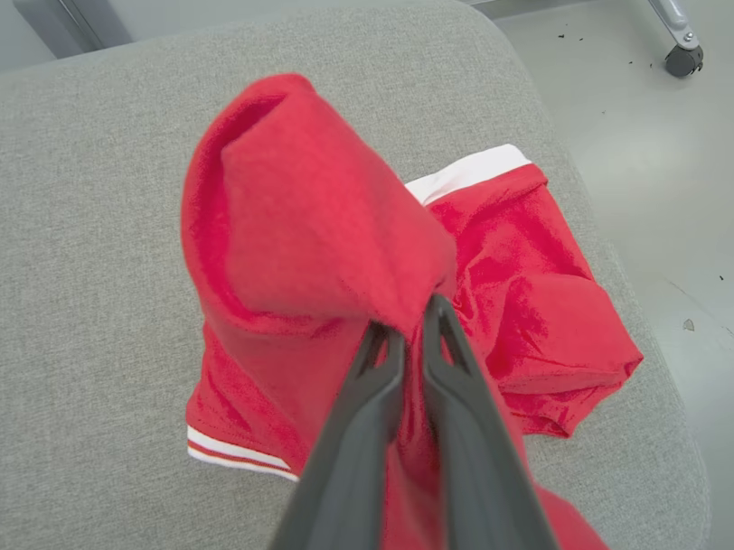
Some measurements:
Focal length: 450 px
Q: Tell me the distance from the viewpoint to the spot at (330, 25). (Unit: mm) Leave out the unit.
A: 371
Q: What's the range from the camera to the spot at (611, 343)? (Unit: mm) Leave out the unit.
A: 251
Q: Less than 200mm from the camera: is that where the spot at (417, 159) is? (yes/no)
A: No
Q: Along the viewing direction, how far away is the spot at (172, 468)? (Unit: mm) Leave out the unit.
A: 255
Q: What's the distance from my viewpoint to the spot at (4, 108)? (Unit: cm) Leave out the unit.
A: 33.5
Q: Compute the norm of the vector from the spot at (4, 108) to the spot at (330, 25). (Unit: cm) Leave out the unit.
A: 25.6
